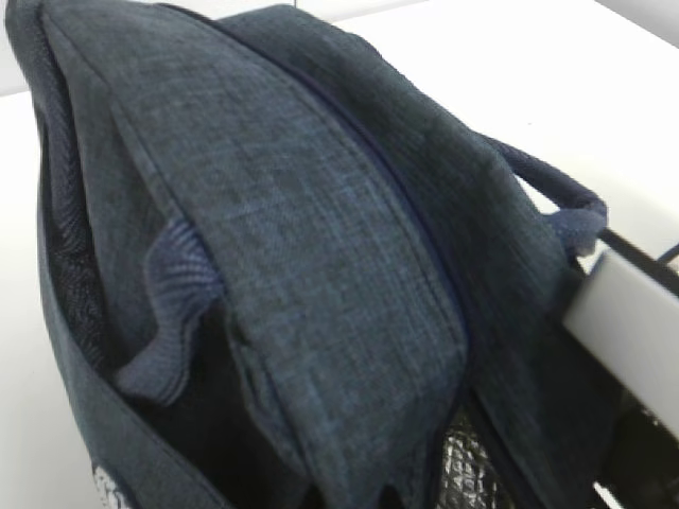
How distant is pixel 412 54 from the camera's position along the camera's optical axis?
534mm

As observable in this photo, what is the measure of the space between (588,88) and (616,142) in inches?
3.23

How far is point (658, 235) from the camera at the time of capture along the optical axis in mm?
406

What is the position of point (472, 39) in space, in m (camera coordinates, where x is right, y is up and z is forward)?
(0.143, 0.212, 0.564)

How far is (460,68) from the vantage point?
1.727 feet

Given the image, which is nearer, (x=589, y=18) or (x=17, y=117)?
(x=17, y=117)

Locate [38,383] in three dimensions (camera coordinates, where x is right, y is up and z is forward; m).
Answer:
(-0.166, -0.081, 0.291)

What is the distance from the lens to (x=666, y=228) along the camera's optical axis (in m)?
0.41

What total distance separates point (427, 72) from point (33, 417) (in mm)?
429

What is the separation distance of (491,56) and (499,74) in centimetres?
3.1

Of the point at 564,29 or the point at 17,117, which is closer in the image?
the point at 17,117

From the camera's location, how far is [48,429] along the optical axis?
27.6 centimetres

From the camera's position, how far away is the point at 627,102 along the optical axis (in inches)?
20.40

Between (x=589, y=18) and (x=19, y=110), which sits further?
(x=589, y=18)

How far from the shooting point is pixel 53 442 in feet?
0.89

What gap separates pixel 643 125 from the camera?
0.50 meters

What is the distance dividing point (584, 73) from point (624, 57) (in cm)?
7.0

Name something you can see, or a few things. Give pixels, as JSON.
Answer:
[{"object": "handle", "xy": [171, 308]}]
